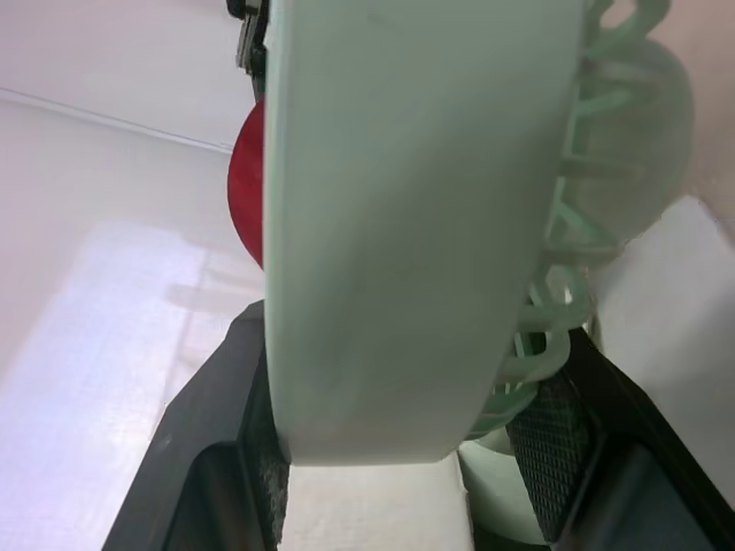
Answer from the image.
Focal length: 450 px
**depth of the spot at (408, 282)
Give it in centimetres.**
5.5

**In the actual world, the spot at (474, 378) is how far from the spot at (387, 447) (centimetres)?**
1.8

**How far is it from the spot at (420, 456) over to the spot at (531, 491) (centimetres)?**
2.1

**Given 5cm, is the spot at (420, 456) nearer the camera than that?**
no

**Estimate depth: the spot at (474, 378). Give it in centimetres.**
6.0

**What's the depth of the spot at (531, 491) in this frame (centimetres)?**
7.4

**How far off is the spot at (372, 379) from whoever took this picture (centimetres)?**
5.9

